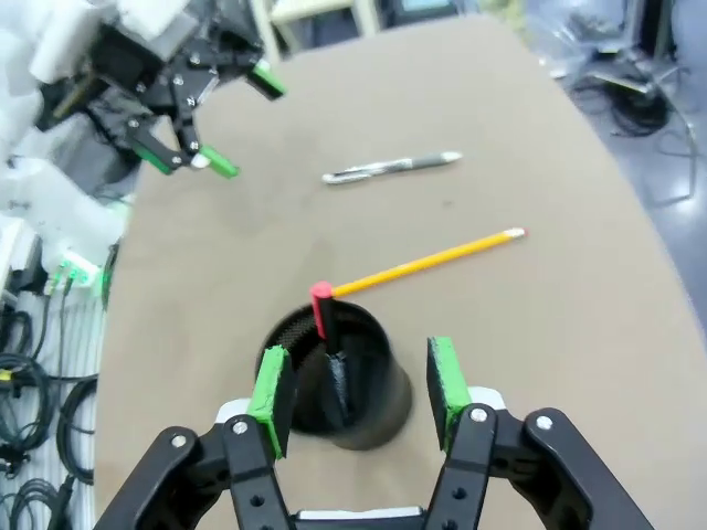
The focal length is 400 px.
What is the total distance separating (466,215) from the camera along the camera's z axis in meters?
0.359

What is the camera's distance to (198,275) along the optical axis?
16.02 inches

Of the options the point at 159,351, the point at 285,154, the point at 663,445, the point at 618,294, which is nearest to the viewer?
the point at 663,445

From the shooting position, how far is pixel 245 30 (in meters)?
0.304

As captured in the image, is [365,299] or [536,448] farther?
[365,299]

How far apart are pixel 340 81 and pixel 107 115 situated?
3.155 meters

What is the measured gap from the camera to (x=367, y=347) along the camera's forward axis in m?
0.259

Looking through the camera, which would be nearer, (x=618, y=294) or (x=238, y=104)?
(x=618, y=294)

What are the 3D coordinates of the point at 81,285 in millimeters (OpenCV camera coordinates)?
(-528, 25, 649)

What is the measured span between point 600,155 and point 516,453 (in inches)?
14.95

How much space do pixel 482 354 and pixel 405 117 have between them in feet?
0.951

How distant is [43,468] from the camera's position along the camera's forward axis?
0.483 metres

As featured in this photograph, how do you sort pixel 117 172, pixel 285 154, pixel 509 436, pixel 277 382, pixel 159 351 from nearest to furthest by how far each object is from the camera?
pixel 509 436 → pixel 277 382 → pixel 159 351 → pixel 285 154 → pixel 117 172

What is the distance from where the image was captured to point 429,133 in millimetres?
422

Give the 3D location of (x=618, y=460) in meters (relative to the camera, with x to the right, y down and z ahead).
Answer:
(0.195, 0.139, 0.227)

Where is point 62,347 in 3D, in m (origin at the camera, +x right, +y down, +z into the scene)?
(-0.556, 0.142, 0.610)

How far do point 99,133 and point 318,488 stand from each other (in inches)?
123.20

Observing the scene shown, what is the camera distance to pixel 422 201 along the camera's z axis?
0.379 metres

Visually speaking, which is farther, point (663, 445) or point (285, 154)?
point (285, 154)

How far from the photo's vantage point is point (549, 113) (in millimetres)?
396

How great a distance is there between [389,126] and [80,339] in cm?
63.9

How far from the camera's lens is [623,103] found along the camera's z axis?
144.5cm

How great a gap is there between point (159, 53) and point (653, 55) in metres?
2.185
